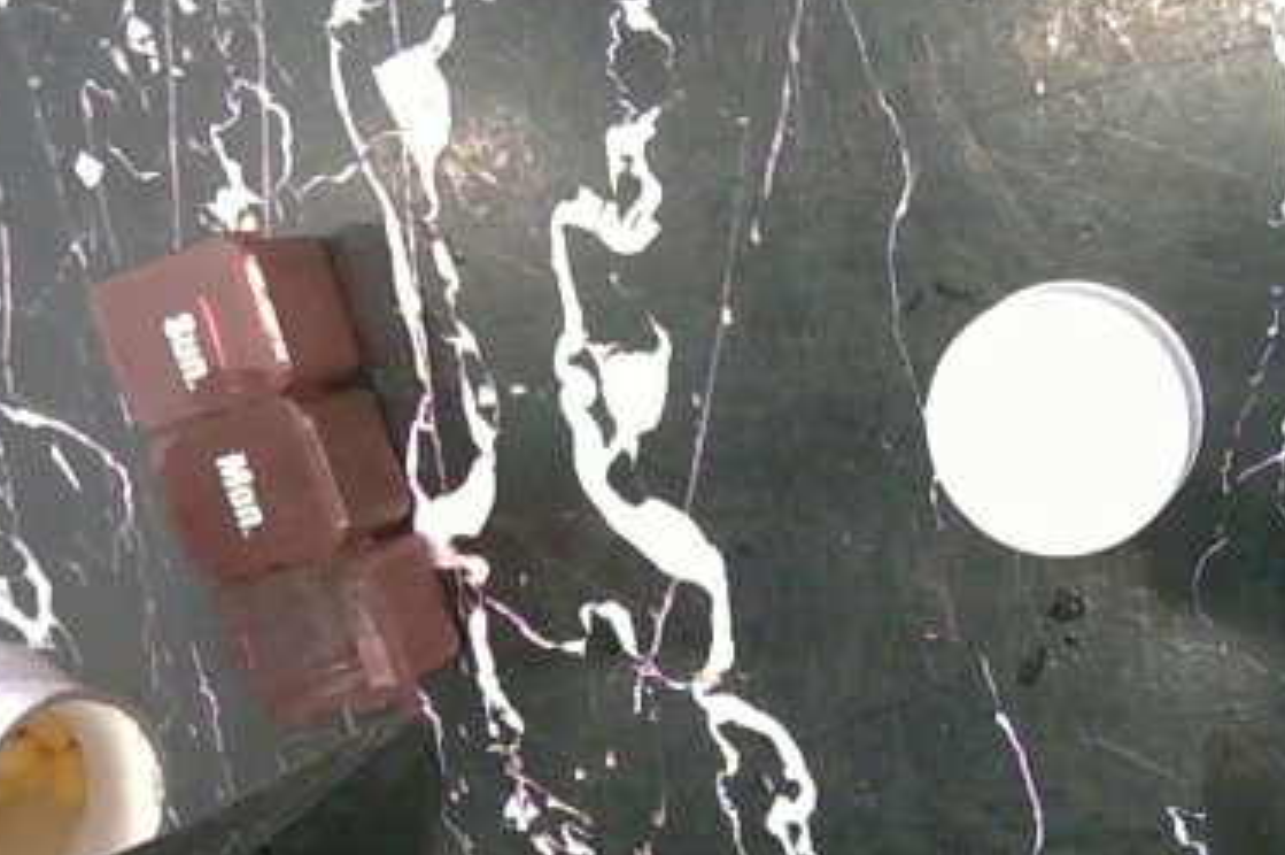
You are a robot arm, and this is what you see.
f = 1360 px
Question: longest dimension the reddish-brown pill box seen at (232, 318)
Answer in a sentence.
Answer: The longest side of the reddish-brown pill box seen at (232, 318) is approximately 4.3 cm.

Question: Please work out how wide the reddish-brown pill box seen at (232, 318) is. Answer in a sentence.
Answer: In reality, the reddish-brown pill box seen at (232, 318) is 2.7 cm wide.

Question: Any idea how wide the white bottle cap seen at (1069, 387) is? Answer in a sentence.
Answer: The white bottle cap seen at (1069, 387) has a width of 4.0 cm.

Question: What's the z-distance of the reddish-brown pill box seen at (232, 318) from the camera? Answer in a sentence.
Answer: From where the picture was taken, the reddish-brown pill box seen at (232, 318) is about 23.2 cm away.

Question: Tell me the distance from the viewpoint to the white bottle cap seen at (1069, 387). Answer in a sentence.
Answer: In camera coordinates, the white bottle cap seen at (1069, 387) has a depth of 19.4 cm.

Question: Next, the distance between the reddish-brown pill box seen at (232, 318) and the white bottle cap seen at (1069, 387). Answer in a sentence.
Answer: As the crow flies, the reddish-brown pill box seen at (232, 318) to the white bottle cap seen at (1069, 387) is 14.3 cm.

